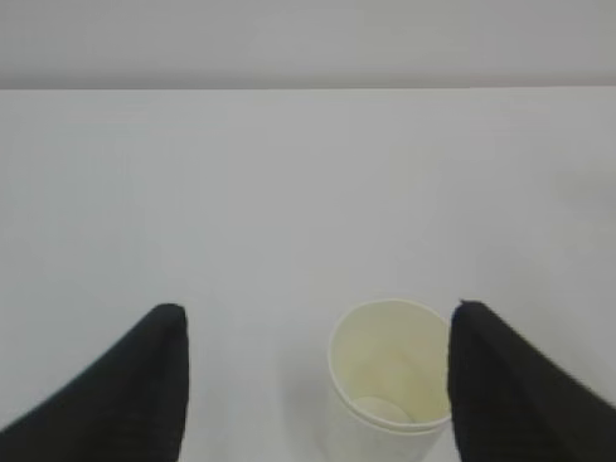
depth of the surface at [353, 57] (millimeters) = 647
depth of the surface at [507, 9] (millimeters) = 629
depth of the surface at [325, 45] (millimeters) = 632
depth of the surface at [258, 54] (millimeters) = 628
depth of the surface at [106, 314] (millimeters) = 415
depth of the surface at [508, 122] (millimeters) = 629
